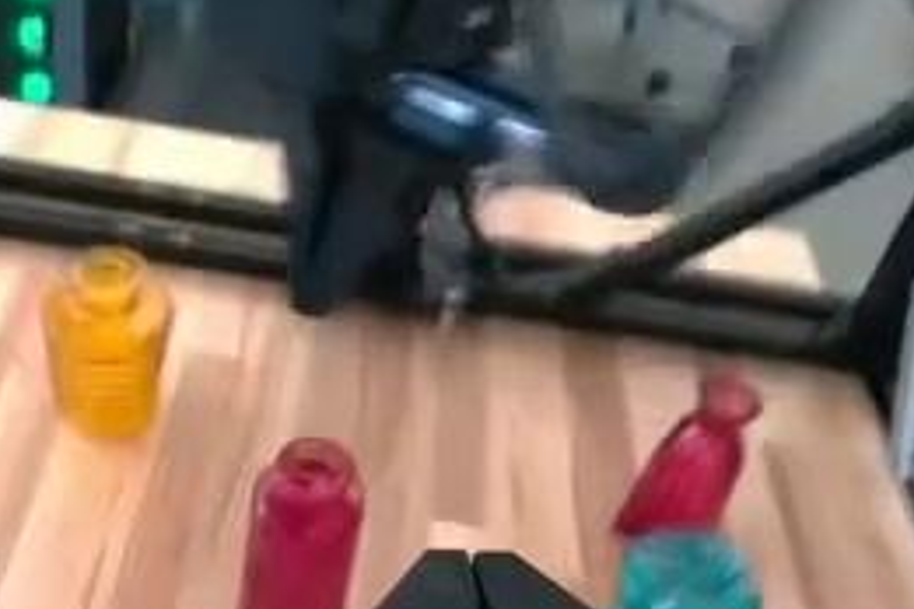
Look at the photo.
Question: If the red vase at (306, 530)'s image x-coordinate (increasing rightward) were mistakenly reported using the yellow vase at (110, 309)'s, would the value be too large or too small?
A. too large
B. too small
Answer: B

Question: A bar sliding in from the right side of the image would reach which one last, the red vase at (306, 530) or the yellow vase at (110, 309)?
A. the red vase
B. the yellow vase
Answer: B

Question: If the photo were flipped upside down, which of the red vase at (306, 530) or the yellow vase at (110, 309) would end up nearer the top edge?
A. the red vase
B. the yellow vase
Answer: A

Question: If someone viewed this photo upside down, would the yellow vase at (110, 309) look higher than the red vase at (306, 530) to them?
A. no
B. yes
Answer: A

